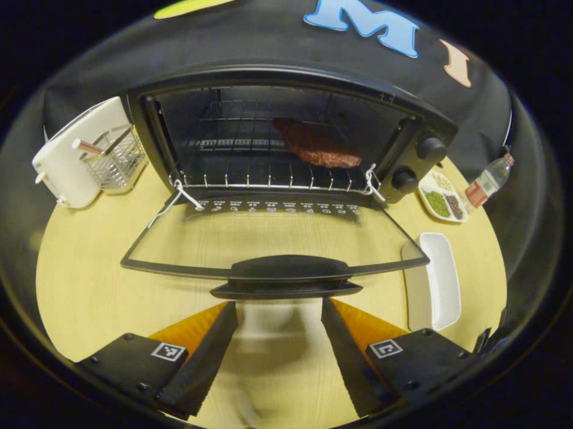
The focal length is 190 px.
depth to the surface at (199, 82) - 11 centimetres
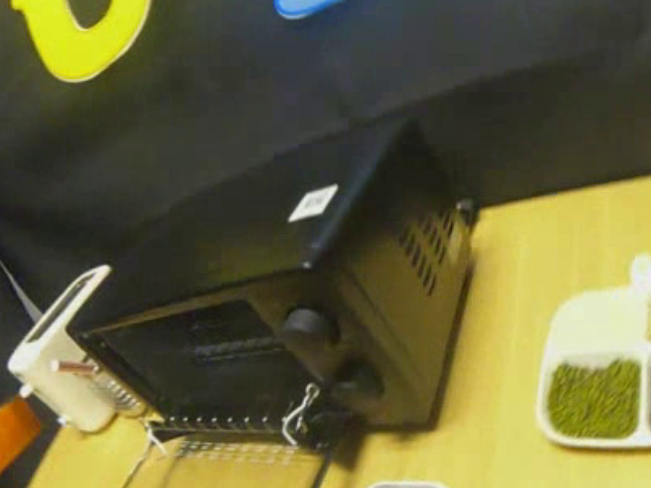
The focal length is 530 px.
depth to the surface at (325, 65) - 58 centimetres
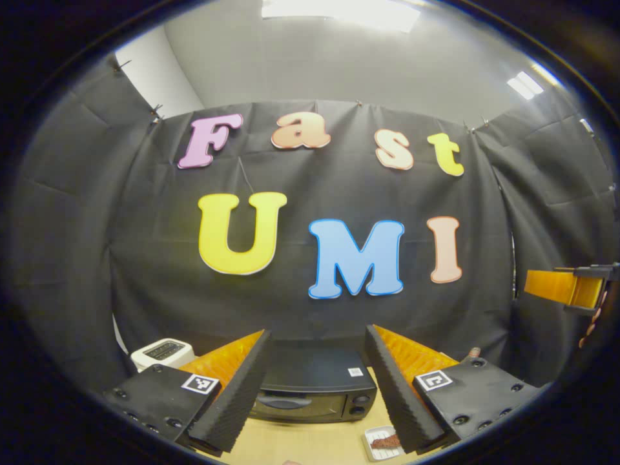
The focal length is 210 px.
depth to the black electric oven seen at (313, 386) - 33 centimetres
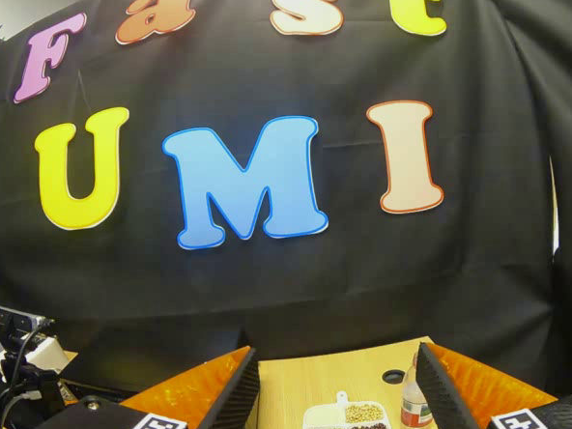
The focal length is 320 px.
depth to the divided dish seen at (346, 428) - 41 centimetres
